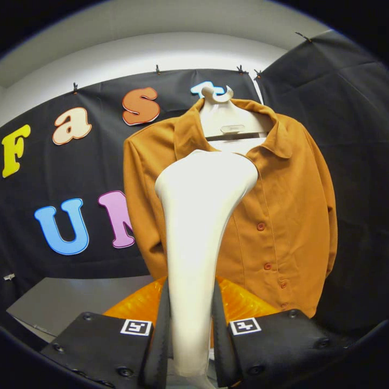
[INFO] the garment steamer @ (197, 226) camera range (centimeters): 12.2
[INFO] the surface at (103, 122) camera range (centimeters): 77.0
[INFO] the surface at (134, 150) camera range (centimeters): 29.8
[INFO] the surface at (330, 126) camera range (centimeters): 59.0
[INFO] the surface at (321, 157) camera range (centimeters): 31.4
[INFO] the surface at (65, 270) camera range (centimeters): 70.8
